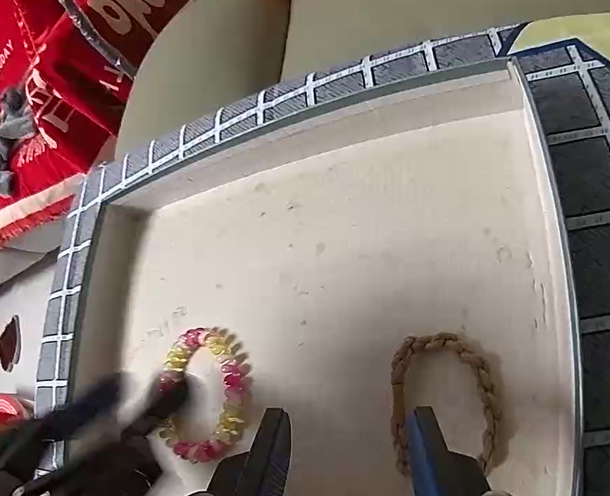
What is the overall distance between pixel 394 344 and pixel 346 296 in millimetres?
33

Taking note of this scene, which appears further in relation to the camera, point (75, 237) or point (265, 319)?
point (75, 237)

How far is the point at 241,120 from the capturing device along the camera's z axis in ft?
0.961

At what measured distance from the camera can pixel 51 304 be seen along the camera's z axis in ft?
1.229

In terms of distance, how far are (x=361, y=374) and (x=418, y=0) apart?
1.270 ft

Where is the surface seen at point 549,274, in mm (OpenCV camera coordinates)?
(94, 8, 149)

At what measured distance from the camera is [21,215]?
1073mm

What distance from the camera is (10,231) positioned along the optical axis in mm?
1153

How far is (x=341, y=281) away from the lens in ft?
0.654

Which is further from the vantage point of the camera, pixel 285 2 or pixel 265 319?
pixel 285 2

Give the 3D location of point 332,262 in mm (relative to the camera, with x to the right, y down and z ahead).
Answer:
(13, 7, 206)

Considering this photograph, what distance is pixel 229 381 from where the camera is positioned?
211mm

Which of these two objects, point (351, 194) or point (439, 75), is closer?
point (439, 75)

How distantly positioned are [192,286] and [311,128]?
0.116m

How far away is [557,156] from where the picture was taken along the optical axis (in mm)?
166

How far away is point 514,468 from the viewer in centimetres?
13.0

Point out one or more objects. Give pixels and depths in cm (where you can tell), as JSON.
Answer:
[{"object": "brown braided bracelet", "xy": [446, 394]}, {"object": "cream-lined tray", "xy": [330, 254], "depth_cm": 20.8}]
